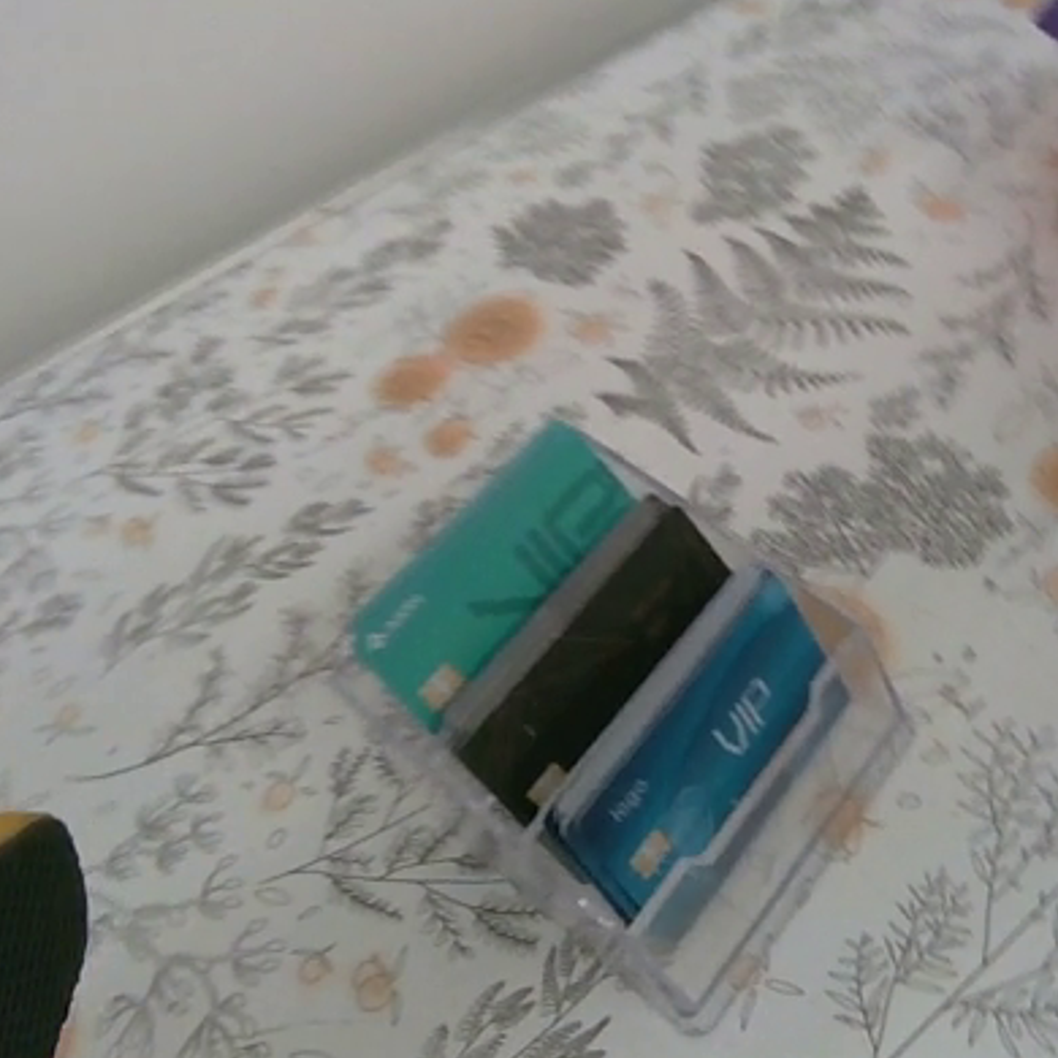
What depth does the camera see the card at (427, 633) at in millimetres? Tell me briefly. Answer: Roughly 283mm.
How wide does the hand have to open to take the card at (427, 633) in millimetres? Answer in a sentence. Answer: My estimate is 33mm.
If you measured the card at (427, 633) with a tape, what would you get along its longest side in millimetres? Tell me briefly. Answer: close to 88mm
